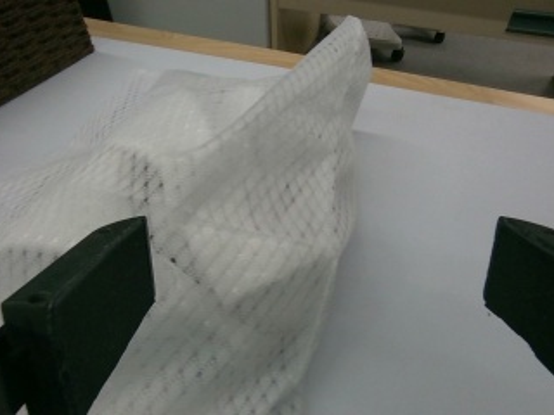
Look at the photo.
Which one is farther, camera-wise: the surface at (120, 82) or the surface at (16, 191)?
The surface at (120, 82).

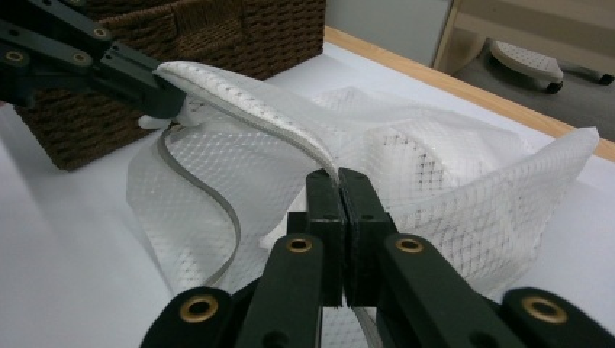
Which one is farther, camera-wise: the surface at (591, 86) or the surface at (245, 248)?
The surface at (591, 86).

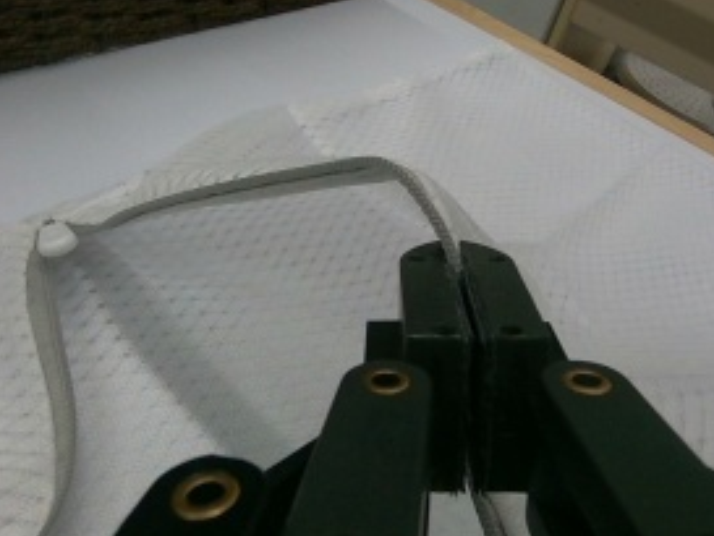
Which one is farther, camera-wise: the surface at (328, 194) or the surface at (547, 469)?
The surface at (328, 194).

